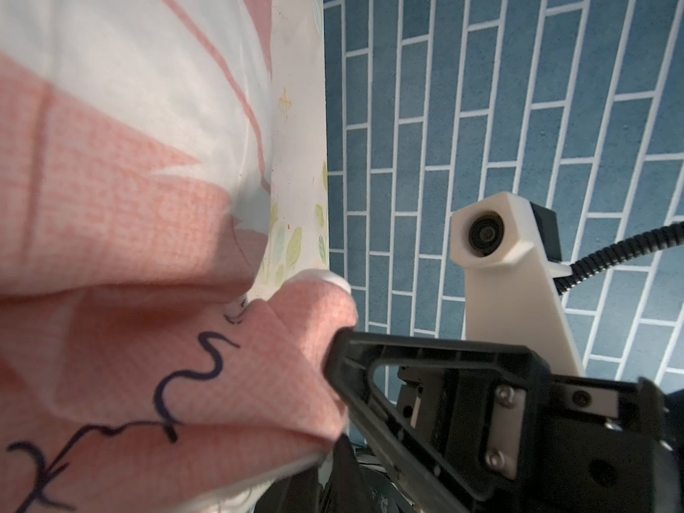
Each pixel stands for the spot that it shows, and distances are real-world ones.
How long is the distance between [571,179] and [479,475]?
15.85 inches

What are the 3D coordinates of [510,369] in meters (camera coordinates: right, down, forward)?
(0.062, 0.039, 0.108)

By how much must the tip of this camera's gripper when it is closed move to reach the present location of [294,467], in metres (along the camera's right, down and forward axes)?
(-0.008, -0.003, -0.022)

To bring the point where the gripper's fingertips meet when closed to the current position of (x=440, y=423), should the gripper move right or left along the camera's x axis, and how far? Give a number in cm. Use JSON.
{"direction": "right", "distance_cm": 4.3}

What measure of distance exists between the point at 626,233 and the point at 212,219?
48.7 cm

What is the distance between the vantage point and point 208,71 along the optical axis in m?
0.074

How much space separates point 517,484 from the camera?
9.3 cm

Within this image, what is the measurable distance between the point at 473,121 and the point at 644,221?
0.232m

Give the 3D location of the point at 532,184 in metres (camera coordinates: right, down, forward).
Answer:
(0.249, -0.088, 0.392)

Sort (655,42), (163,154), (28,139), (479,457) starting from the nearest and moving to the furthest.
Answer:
(28,139) < (163,154) < (479,457) < (655,42)

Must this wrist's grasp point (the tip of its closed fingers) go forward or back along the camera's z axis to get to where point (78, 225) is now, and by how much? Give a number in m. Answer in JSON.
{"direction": "back", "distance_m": 0.037}

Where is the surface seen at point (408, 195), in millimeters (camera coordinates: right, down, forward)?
(99, -86, 442)

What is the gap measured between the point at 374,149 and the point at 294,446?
16.63 inches

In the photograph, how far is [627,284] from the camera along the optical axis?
385 mm

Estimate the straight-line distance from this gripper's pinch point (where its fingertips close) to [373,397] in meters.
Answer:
0.019

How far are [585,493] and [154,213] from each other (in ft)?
0.479

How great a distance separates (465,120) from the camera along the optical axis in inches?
15.64

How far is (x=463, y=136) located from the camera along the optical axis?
0.402 metres

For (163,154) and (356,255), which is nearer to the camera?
(163,154)

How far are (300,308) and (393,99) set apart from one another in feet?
1.337

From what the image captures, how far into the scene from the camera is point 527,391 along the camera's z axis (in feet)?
0.337

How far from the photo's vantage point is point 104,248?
0.205 feet

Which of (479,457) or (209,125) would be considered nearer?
(209,125)

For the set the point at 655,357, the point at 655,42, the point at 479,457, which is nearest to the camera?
the point at 479,457

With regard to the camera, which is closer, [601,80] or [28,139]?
[28,139]

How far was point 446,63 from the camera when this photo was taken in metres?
0.388

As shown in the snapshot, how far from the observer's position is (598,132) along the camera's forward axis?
35.8cm
